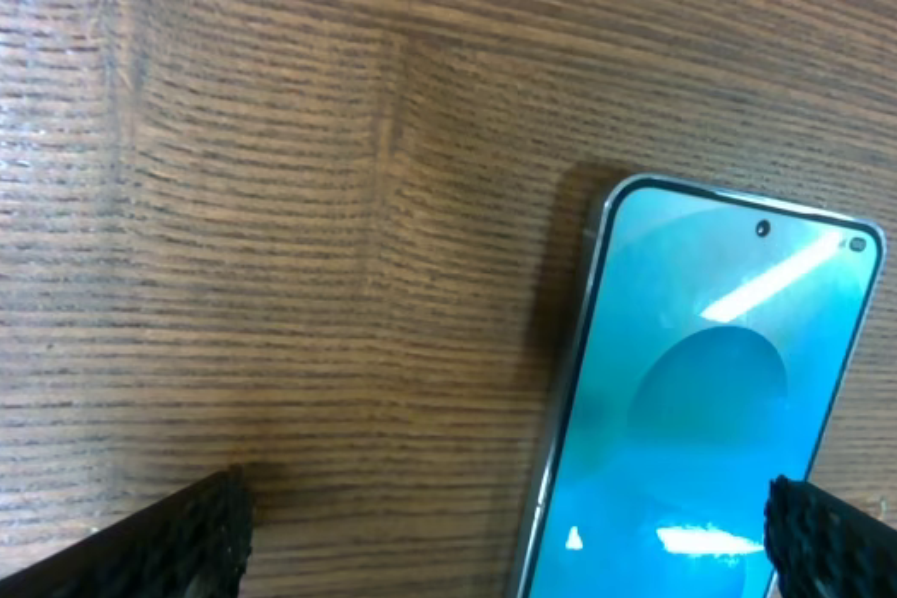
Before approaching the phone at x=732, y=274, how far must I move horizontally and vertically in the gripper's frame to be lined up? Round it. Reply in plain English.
Aligning the claw with the phone at x=732, y=274 in the gripper frame takes 4 cm to the right and 3 cm up.

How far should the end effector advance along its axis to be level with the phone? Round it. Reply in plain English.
The remaining forward travel before the fingers are even with the phone is 3 cm.

